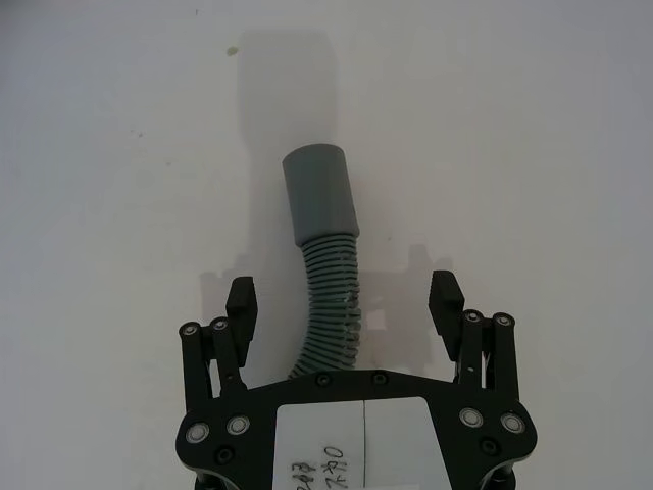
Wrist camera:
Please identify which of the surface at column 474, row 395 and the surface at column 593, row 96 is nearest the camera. the surface at column 474, row 395
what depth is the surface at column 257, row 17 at 8.8 in
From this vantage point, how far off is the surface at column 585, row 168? 8.3 in
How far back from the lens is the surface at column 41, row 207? 7.9 in
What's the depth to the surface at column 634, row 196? 8.3 in
